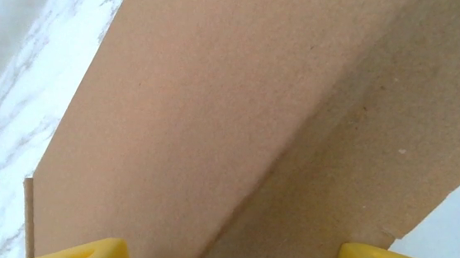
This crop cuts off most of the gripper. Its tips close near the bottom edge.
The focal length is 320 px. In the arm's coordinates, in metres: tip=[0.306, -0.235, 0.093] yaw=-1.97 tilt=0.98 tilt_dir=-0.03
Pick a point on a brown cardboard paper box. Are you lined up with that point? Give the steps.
Brown cardboard paper box: pixel (270, 113)
Spot straight below the gripper: (235, 257)
Offset right in the picture ≈ 0.022 m
Offset up in the picture ≈ 0.031 m
Picture right, in the arm's axes = (cos(yaw), sin(yaw)) = (cos(-1.97), sin(-1.97)) = (-0.389, -0.921)
Picture up, in the arm's axes = (-sin(yaw), cos(yaw)) = (0.921, -0.389)
Move = offset right * picture right + offset up * picture up = 0.022 * (-0.389, -0.921) + 0.031 * (0.921, -0.389) = (0.020, -0.032) m
New position = tip + move = (0.306, -0.235) + (0.020, -0.032) = (0.326, -0.267) m
Distance to move = sqrt(0.020^2 + (-0.032)^2) = 0.038 m
Lined up (within 0.02 m)? 0.038 >= 0.02, so no
